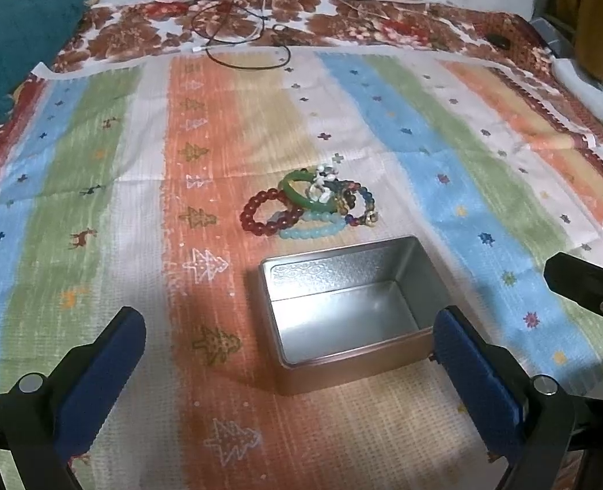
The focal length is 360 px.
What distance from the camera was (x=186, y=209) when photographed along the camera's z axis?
0.384 metres

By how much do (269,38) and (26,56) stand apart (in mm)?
597

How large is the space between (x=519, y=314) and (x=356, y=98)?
0.453 m

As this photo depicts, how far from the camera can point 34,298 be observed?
0.285m

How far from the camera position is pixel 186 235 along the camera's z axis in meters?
0.358

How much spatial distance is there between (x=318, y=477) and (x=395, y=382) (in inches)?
4.13

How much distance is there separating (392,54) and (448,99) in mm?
229

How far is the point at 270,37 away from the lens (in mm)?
758

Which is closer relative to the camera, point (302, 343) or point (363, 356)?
point (363, 356)

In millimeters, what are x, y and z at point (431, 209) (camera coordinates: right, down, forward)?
(165, -42, 428)

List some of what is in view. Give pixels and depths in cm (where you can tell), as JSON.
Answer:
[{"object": "green bangle", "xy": [301, 187]}, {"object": "teal quilted blanket", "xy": [7, 52], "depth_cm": 49.6}, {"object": "striped cloth", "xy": [111, 190], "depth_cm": 39.2}]

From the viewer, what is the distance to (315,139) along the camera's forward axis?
1.639 ft

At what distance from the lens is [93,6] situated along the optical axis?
0.749 metres

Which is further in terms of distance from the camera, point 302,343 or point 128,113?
point 128,113

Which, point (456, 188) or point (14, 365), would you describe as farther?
point (456, 188)

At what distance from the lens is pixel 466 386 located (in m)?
0.087

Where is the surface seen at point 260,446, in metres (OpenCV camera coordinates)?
(-0.029, 0.153, 0.235)

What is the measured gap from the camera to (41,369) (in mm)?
241
